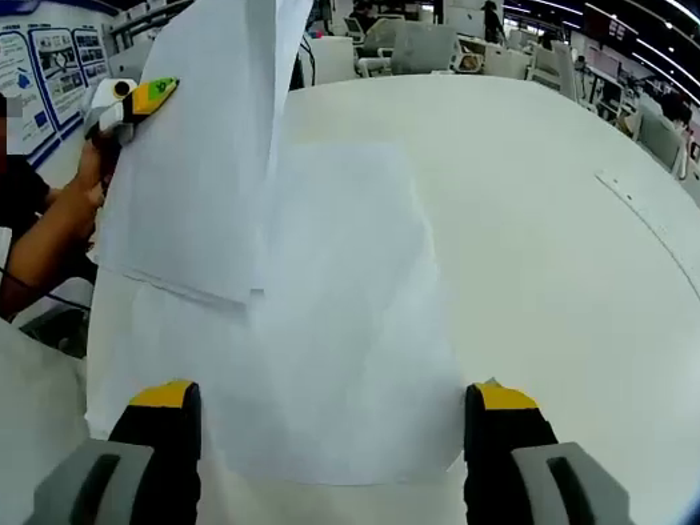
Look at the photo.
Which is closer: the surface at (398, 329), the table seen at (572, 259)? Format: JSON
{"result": "surface at (398, 329)"}

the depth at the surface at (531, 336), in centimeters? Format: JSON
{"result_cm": 13.3}

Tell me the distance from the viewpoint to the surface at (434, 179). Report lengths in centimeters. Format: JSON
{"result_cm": 23.3}

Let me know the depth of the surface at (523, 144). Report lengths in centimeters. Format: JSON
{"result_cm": 29.3}

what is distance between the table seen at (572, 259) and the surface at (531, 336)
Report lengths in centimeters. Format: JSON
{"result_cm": 9.0}

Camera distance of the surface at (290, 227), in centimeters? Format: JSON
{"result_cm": 19.6}

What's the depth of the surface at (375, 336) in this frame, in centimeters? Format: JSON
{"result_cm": 14.0}

